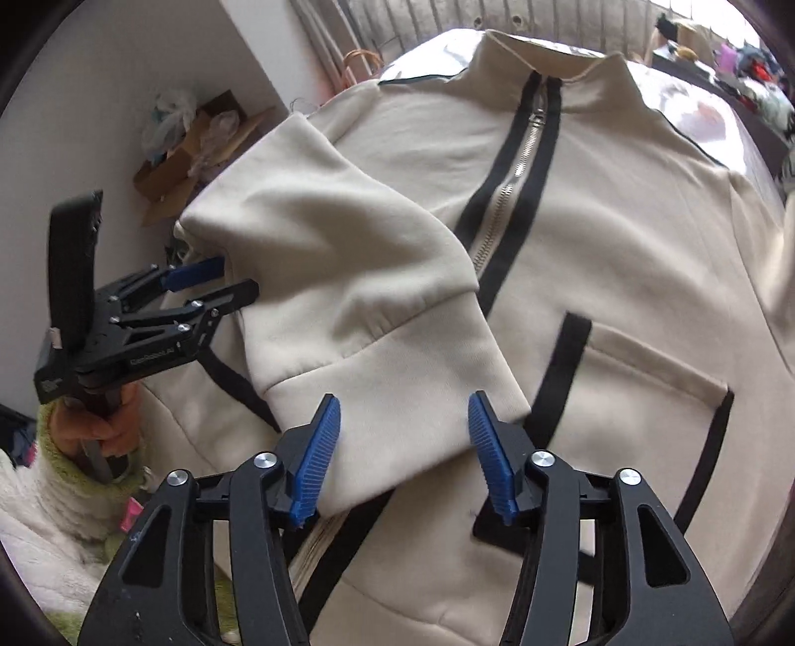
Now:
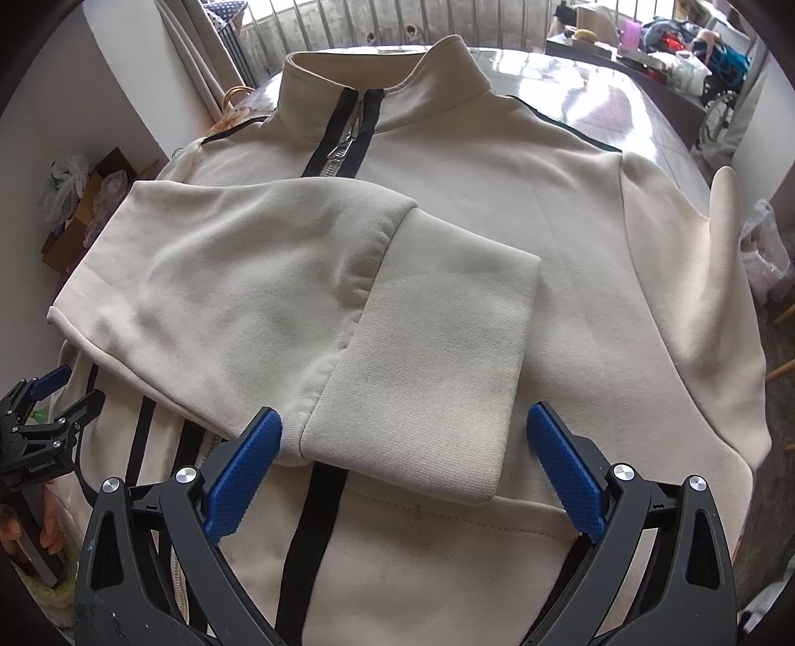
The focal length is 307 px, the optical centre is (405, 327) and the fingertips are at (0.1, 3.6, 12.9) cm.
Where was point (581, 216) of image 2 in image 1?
[705, 206]
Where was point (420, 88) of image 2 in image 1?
[593, 87]
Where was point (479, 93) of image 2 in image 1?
[636, 103]
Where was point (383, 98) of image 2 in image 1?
[561, 86]
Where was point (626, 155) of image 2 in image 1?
[732, 172]
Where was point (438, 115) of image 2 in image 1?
[608, 111]
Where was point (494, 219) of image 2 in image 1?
[657, 194]
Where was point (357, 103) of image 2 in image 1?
[541, 84]
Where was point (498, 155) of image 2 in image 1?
[651, 151]
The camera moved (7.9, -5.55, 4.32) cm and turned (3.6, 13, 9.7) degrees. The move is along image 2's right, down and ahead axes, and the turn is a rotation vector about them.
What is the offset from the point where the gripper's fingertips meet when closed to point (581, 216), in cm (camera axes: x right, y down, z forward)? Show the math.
Same point in image 1: (705, 206)
Lens distortion: too large to triangulate
Estimated depth ≈ 13.7 cm
Right of the camera ≈ 9.4 cm
Down from the camera ≈ -5.9 cm
From the fingertips = (right, down, depth) - fingertips = (9.4, -5.9, 13.7) - (0.1, 3.6, 12.9) = (9.3, -9.5, 0.8) cm
Would closing now pinch that exact spot? no
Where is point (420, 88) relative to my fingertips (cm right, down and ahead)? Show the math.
Same point in image 1: (593, 87)
Lens distortion: too large to triangulate
Estimated depth ≈ 17.9 cm
Right of the camera ≈ 1.2 cm
Down from the camera ≈ -17.9 cm
From the fingertips = (right, down, depth) - fingertips = (1.2, -17.9, 17.9) - (0.1, 3.6, 12.9) = (1.1, -21.5, 5.0) cm
Would closing now pinch that exact spot? no
